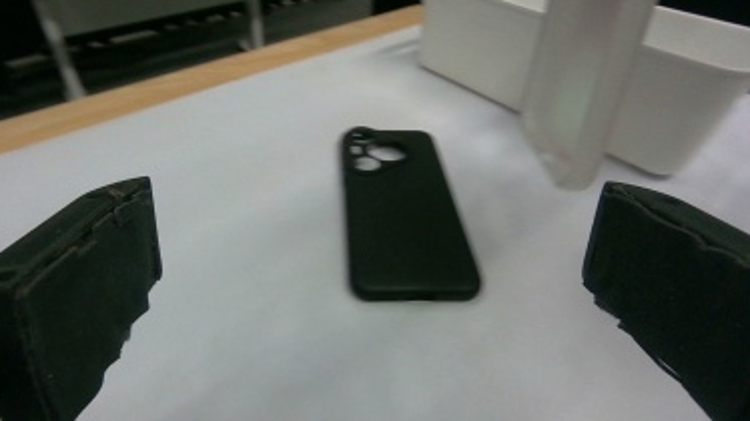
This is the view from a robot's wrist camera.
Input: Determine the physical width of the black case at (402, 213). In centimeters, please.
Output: 7.5
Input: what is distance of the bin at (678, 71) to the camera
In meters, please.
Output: 0.292
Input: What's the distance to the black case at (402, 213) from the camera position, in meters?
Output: 0.287
